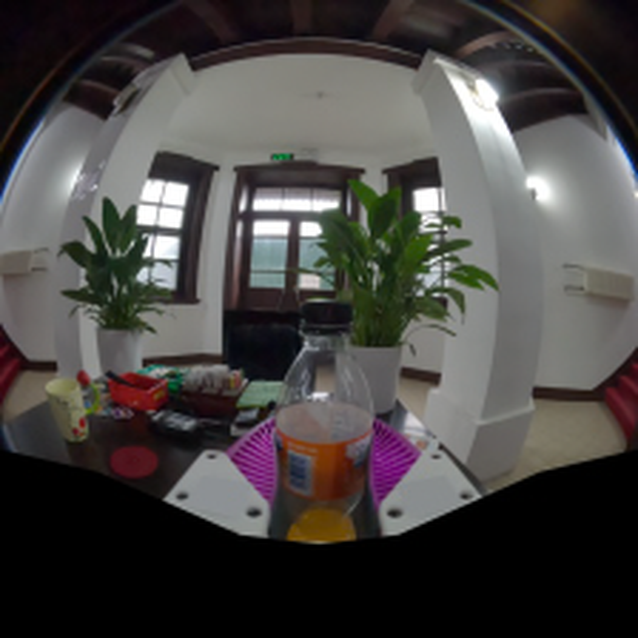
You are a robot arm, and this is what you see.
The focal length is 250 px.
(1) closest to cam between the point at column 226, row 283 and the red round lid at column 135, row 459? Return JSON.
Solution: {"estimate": "red round lid at column 135, row 459"}
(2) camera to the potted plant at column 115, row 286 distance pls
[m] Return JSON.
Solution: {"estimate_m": 0.52}
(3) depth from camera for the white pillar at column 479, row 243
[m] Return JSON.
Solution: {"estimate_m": 1.01}
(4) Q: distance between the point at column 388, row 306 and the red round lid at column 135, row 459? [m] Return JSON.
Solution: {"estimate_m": 0.60}
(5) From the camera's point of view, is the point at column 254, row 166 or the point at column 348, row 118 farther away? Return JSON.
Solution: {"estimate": "point at column 254, row 166"}
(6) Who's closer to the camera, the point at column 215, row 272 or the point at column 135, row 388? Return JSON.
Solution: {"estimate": "point at column 135, row 388"}
